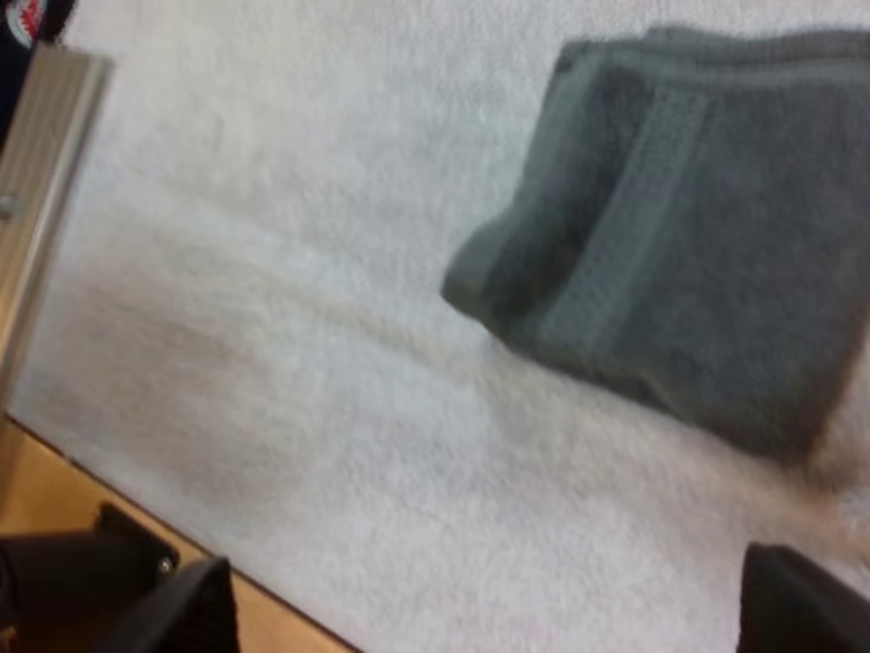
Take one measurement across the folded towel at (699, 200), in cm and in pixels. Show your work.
True size ≈ 16.6 cm
Endpoints: (618, 392), (769, 38)
Size in pixels = √((769 - 618)² + (392 - 38)²) = 385 px
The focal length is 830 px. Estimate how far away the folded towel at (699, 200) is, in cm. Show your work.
Depth = focal length · true size / size in pixels = 830 · 16.6 / 385 = 35.8 cm
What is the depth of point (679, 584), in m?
0.367
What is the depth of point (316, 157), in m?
0.501
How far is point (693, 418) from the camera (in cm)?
35.5
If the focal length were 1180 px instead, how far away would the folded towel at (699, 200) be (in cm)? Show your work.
Depth = focal length · true size / size in pixels = 1180 · 16.6 / 385 = 50.9 cm
